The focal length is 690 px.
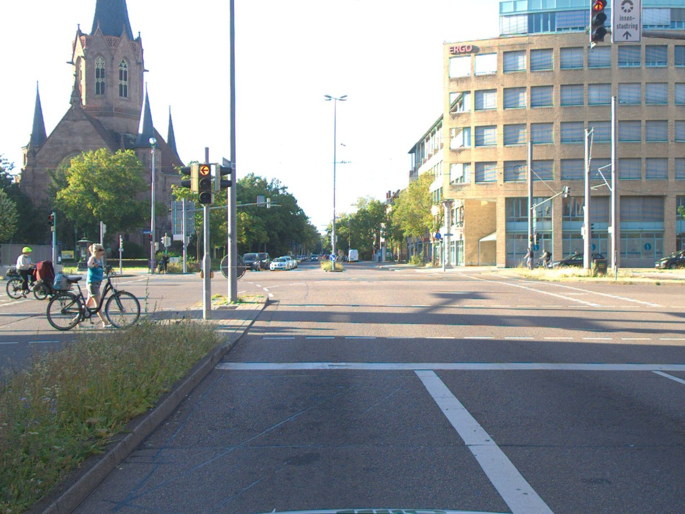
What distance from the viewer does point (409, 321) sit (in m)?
14.4

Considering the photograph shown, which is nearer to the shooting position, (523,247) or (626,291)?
(626,291)

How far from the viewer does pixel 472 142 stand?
70599 millimetres

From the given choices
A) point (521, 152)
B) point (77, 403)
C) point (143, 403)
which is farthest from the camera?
point (521, 152)

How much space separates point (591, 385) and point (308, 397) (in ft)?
10.9

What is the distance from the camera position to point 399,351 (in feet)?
34.1

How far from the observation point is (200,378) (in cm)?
804

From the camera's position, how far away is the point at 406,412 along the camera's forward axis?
21.7 feet

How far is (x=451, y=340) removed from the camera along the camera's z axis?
11538 mm

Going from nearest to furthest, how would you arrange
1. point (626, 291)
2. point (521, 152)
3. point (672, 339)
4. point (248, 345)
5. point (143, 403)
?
1. point (143, 403)
2. point (248, 345)
3. point (672, 339)
4. point (626, 291)
5. point (521, 152)

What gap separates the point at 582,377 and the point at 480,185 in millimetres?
63536

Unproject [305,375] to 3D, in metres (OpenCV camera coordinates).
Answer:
(-0.46, 1.39, 8.55)

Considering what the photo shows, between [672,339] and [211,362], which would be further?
[672,339]

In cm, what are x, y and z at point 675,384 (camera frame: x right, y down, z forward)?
(390, 142, 803)

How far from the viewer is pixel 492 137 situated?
7016cm

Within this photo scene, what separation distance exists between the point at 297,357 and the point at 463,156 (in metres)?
63.5

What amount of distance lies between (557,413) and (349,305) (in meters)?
11.6

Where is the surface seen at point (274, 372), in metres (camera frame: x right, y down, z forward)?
(-0.86, 1.40, 8.80)

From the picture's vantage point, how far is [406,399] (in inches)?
283

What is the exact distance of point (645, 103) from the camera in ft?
221

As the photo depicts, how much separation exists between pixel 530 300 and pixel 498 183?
171 feet

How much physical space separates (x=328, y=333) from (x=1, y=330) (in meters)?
6.77

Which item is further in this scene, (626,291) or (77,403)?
(626,291)
